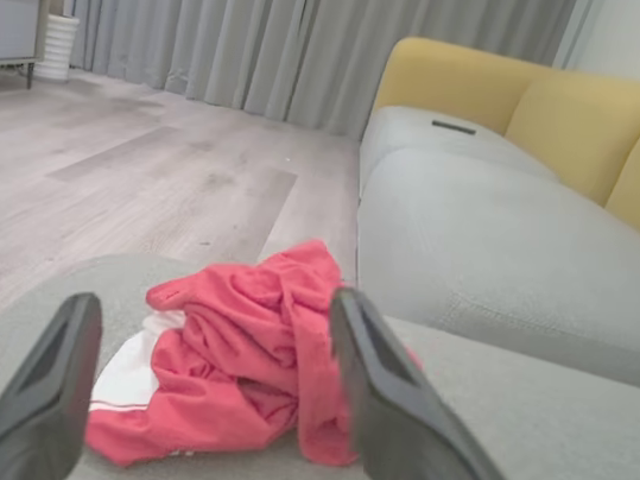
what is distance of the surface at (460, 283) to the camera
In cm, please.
80.0 centimetres
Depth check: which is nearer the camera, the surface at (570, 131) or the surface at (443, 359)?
The surface at (443, 359)
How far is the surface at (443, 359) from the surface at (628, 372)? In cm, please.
37.4 centimetres
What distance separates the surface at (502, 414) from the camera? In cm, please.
42.2 centimetres
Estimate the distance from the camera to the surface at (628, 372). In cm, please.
74.7 centimetres
